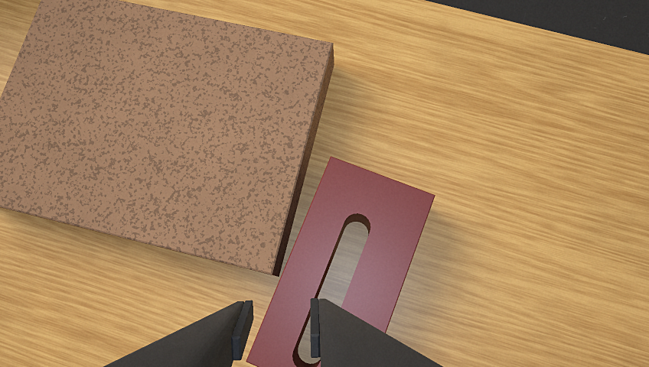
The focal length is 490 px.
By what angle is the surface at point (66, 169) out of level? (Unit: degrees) around 0 deg
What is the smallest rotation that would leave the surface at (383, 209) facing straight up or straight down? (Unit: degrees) around 0 deg
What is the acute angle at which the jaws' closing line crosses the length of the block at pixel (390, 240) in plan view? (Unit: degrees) around 66 deg
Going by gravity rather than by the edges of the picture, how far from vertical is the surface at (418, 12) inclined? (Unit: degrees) around 90 deg
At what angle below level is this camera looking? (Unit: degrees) around 77 deg
